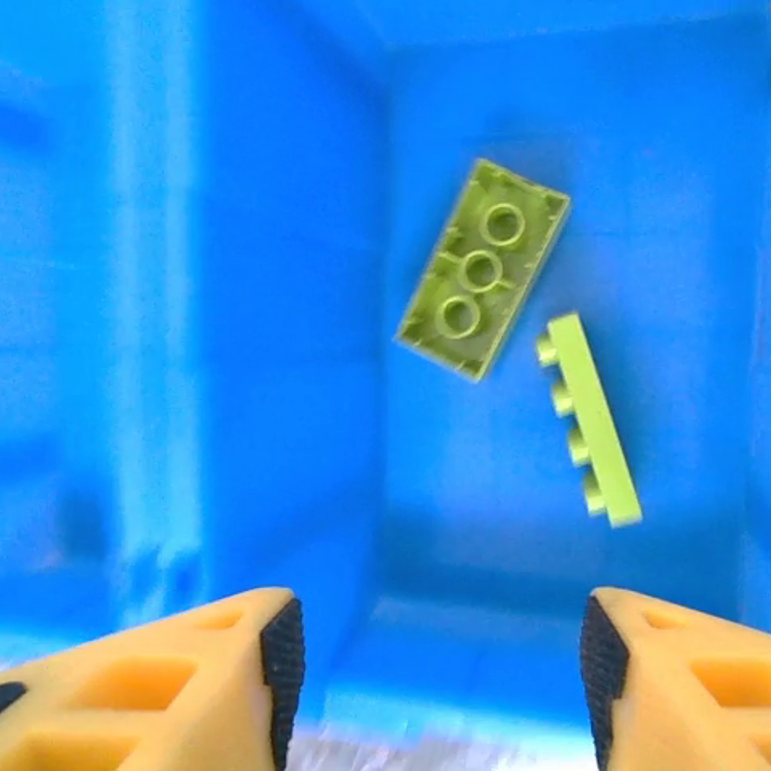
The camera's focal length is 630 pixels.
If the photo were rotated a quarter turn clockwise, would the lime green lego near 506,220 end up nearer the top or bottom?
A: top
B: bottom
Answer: B
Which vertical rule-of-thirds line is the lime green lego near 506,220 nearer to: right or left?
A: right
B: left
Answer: A
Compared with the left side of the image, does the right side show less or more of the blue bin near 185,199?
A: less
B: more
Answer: A
